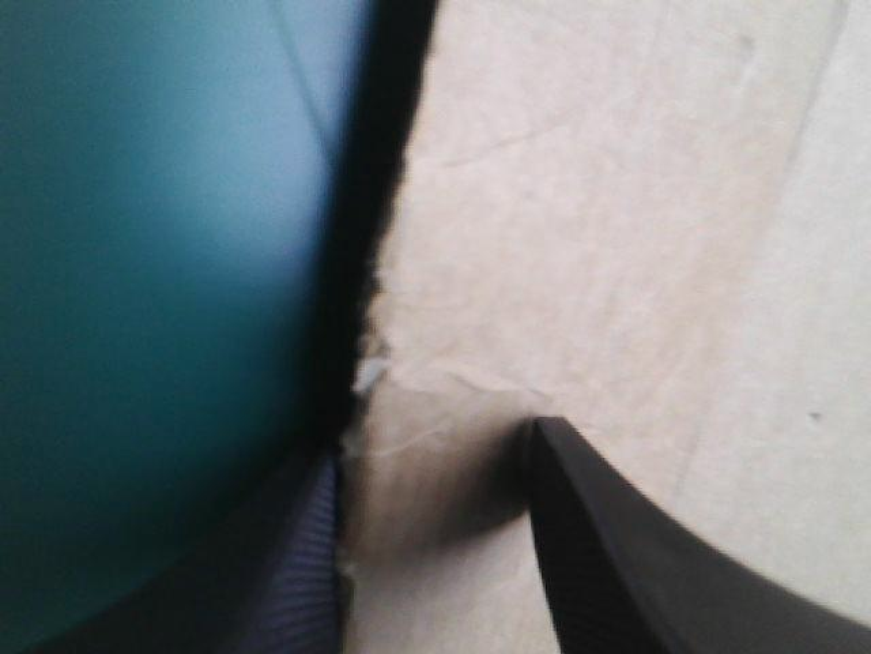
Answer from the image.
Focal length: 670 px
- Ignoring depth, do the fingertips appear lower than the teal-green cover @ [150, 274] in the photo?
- Yes.
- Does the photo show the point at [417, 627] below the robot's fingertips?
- Yes.
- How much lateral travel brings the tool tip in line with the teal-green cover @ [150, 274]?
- Approximately 0.04 m to the left.
